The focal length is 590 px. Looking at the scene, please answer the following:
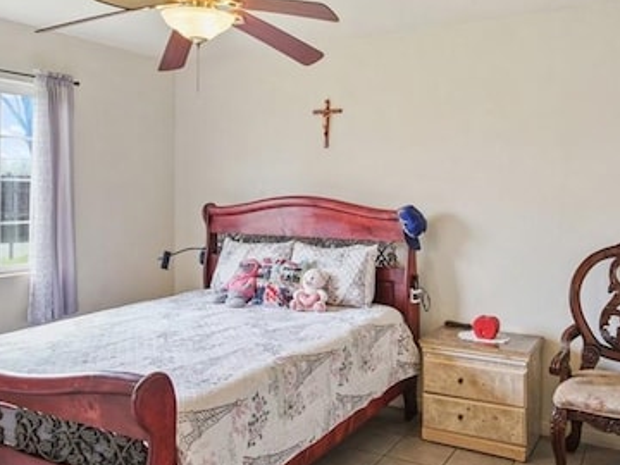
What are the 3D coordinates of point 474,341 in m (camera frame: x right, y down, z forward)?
(0.94, 0.62, 3.40)

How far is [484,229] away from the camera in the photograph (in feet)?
12.0

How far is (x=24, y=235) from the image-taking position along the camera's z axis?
4.03m

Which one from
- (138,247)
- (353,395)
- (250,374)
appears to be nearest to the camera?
(250,374)

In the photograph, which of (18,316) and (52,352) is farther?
(18,316)

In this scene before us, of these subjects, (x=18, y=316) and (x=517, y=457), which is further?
(x=18, y=316)

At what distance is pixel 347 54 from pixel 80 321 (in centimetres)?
243

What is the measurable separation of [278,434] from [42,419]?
2.90 ft

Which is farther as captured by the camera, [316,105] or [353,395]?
[316,105]

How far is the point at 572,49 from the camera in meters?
3.33

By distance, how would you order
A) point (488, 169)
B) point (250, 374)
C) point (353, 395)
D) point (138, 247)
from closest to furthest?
point (250, 374) < point (353, 395) < point (488, 169) < point (138, 247)

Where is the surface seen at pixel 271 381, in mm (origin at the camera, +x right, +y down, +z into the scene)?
(-154, 600, 2470)

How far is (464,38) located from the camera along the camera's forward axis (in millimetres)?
3647

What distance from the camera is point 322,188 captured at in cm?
426

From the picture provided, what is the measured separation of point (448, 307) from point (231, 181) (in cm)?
198

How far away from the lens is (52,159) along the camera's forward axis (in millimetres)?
3934

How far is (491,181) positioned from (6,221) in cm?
312

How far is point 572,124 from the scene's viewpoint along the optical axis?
337 cm

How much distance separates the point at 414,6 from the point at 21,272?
300 centimetres

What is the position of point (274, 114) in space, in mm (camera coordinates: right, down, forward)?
(-266, -906, 4459)

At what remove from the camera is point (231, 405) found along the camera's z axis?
2.23 metres

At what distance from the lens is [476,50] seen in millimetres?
3613

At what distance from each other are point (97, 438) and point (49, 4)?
251 centimetres
